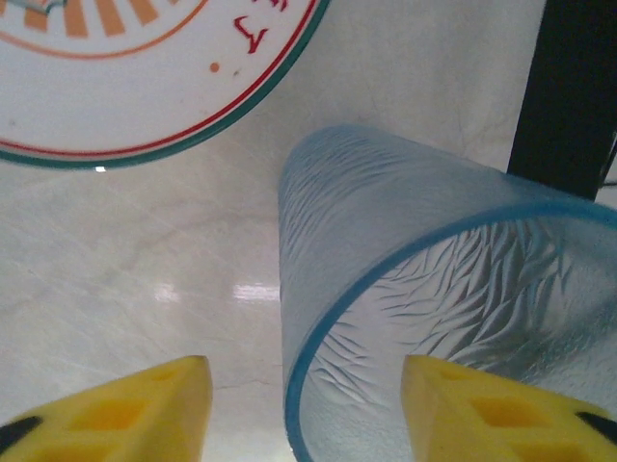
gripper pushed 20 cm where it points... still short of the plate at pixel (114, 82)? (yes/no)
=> no
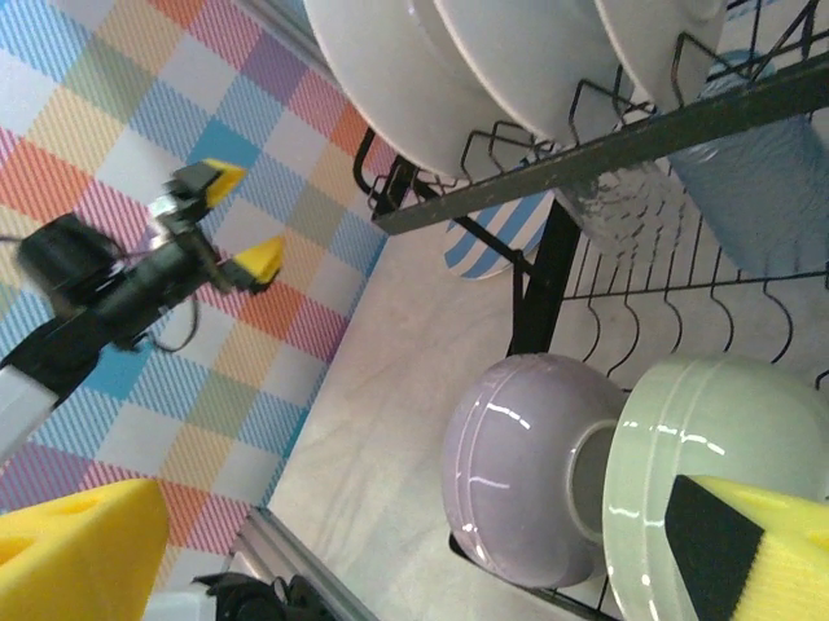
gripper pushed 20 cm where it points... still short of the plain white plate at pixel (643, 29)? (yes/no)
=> no
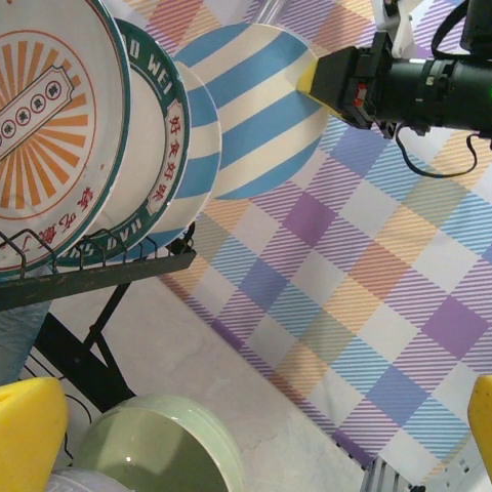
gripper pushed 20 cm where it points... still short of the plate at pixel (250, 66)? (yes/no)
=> yes
